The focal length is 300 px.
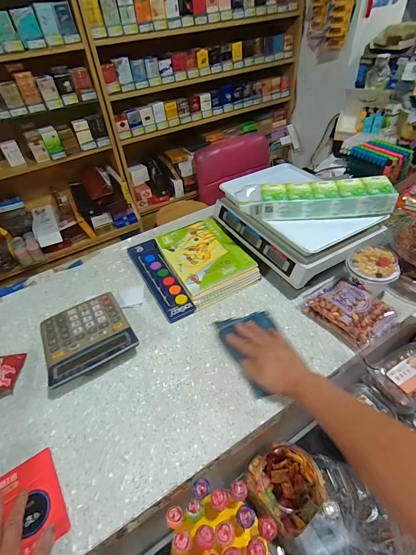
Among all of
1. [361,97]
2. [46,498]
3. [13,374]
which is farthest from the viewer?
[361,97]

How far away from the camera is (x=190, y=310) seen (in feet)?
2.065

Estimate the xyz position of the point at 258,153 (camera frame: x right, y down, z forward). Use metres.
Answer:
(0.298, -0.731, 1.760)

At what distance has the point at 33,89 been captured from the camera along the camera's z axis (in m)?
1.107

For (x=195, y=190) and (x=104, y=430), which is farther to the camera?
(x=195, y=190)

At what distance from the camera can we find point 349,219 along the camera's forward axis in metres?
0.644

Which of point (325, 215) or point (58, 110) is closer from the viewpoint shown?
point (325, 215)

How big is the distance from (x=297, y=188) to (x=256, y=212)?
10.5 centimetres

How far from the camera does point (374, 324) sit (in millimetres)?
534

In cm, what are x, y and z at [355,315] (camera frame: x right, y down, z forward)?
(27.1, 7.0, 55.1)

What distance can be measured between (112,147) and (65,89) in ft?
0.872

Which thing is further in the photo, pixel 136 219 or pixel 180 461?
pixel 136 219

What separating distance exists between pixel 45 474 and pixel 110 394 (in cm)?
13.7

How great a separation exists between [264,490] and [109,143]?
137.8cm

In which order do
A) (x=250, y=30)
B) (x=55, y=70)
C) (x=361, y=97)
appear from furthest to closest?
(x=250, y=30)
(x=55, y=70)
(x=361, y=97)

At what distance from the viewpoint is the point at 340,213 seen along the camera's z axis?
0.631 metres

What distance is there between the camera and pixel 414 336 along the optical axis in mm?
787

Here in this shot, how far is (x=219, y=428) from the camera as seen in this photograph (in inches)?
18.36

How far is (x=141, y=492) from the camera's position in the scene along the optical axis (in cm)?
41.3

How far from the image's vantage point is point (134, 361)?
56.4 cm

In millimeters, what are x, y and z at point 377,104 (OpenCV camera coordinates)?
(572, -584, 1009)

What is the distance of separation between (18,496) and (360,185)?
2.606 feet

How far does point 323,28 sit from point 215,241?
1382 millimetres
